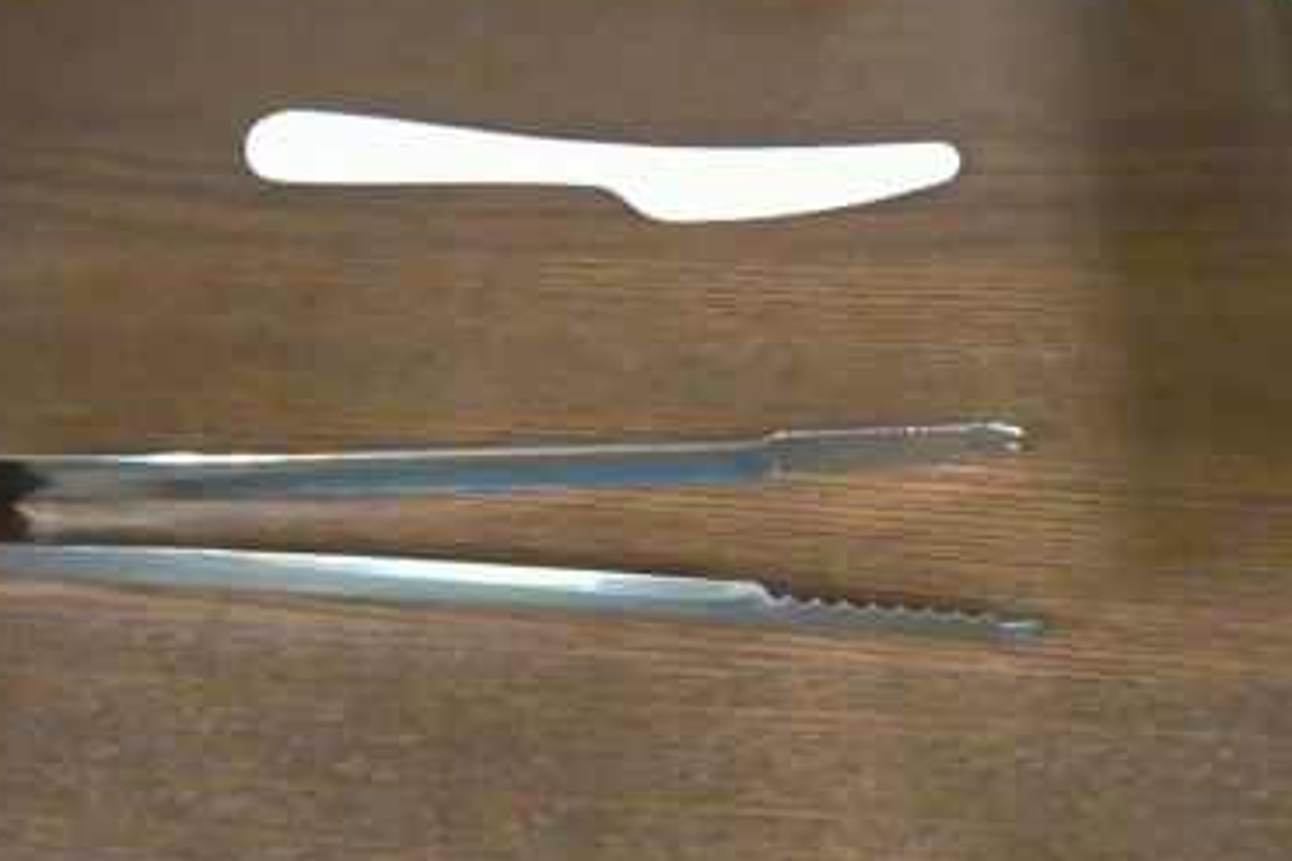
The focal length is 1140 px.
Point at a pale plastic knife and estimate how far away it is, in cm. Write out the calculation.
Location: (684, 183)
Edges: (246, 152), (917, 189)
Span in the image = sqrt((917 - 246)^2 + (189 - 152)^2) = 672 px
Actual span ≈ 17.0 cm
Distance from the camera = focal length * actual span / span in the image = 1140 * 17.0 / 672 = 28.8 cm
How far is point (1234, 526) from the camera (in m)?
0.214
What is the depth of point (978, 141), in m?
0.264
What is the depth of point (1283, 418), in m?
0.223
